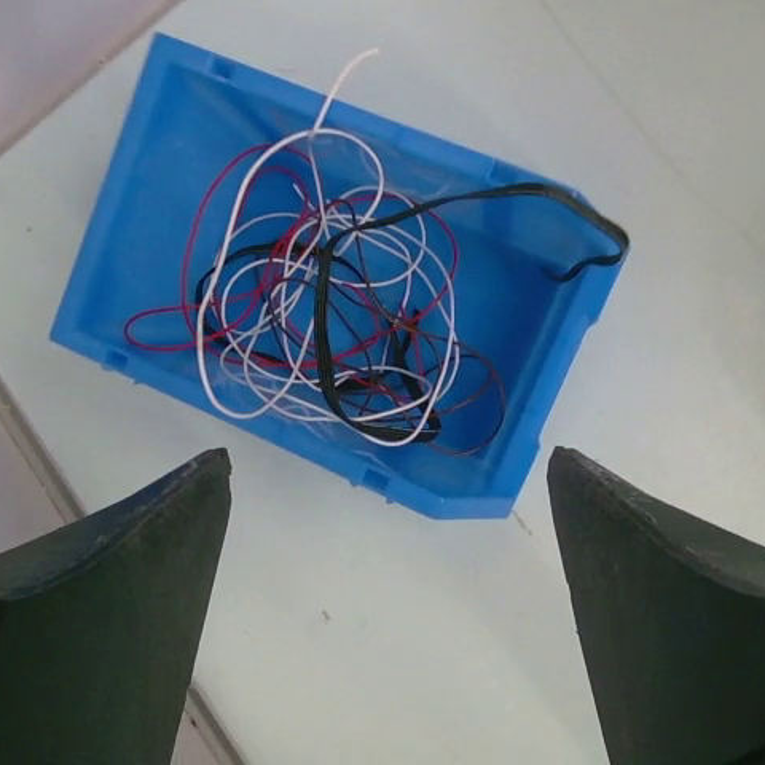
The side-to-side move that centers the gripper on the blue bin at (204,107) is 9.4 centimeters to the left.
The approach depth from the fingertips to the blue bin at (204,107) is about 22.7 centimeters.
